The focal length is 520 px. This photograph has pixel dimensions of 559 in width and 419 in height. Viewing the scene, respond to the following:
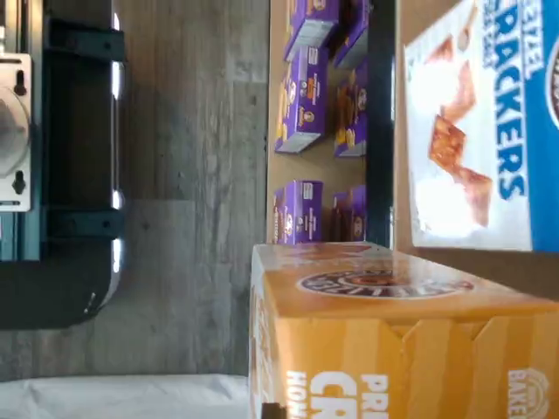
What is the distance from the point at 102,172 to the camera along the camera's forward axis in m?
0.718

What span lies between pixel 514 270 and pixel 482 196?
133mm

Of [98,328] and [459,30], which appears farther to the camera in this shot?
[98,328]

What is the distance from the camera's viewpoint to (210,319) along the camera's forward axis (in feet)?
3.495

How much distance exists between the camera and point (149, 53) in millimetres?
1072

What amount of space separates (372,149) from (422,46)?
98 millimetres

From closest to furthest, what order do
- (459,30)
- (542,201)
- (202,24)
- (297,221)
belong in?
(542,201) → (459,30) → (297,221) → (202,24)

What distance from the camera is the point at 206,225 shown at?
107.4 cm

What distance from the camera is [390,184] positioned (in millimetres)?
388

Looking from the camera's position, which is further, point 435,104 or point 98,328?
point 98,328

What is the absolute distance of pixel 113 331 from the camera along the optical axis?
1.029m

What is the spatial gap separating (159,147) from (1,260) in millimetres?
475

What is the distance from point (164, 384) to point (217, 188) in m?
0.393

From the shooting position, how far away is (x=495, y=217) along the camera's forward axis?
0.890ft

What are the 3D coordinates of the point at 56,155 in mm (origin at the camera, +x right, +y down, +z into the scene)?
(-306, -84, 702)

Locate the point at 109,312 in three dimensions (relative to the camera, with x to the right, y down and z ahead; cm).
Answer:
(-34.5, 18.1, 103.0)

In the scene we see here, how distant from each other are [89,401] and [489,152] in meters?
0.931

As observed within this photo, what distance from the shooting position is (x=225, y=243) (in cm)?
108.0

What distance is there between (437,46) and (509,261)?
166 mm

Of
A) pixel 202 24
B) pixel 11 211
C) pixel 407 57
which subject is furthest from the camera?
pixel 202 24

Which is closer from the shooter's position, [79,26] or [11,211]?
[11,211]

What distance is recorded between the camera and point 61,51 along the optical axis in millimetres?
676

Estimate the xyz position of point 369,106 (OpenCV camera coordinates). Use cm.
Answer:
(6.8, -9.4, 43.7)
